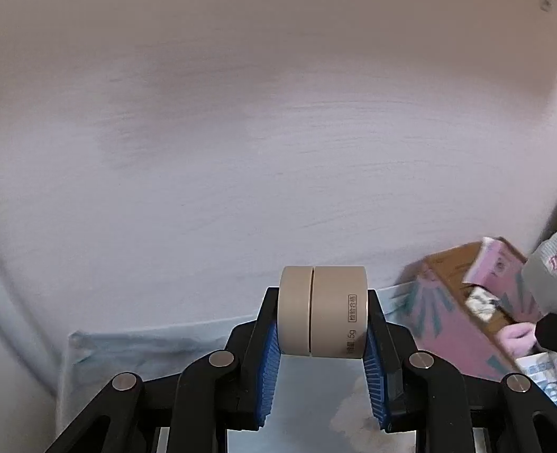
Please report the distance between the lens and the spot @ (324,311). Report lengths in centimetres. Digits only. -> 10.0
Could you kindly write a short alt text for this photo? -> A beige, block-like object sits between the tips of a black and blue gripper, with an open pink-patterned box to the right.
distance camera the spot at pixel (488,394)
Report lengths in centimetres. Digits only. -> 6.1
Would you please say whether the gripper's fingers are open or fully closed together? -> The gripper's fingers are open, with a gap between them.
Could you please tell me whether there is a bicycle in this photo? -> No, there is no bicycle in this photo.
